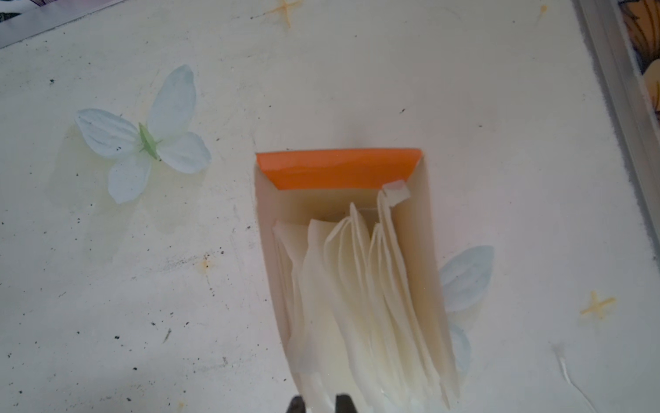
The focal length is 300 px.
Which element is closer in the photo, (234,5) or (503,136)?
(503,136)

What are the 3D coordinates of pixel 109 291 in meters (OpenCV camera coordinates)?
(-0.177, 0.064, 0.225)

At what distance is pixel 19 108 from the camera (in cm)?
25.4

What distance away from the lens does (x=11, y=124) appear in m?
0.25

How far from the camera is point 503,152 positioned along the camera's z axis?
0.738 feet

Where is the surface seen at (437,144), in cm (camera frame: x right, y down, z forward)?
(8.0, -4.1, 22.9)

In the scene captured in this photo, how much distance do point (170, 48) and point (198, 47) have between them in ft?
0.08

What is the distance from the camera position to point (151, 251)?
0.23m

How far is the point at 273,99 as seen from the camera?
24.1 centimetres

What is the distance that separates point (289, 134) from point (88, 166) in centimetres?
16.9

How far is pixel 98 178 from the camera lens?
0.788ft

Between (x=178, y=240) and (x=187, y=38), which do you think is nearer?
(x=178, y=240)

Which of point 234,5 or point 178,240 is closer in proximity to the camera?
point 178,240

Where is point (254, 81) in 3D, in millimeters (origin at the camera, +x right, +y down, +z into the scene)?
(-60, -91, 244)

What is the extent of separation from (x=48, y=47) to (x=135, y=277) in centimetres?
20.1

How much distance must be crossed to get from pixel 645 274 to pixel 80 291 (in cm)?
42.0

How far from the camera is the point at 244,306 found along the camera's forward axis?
0.22 metres

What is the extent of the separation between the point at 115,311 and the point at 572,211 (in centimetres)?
35.1

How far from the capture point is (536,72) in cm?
23.3

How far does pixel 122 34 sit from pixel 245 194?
0.547 ft

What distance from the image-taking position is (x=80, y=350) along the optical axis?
0.718 ft
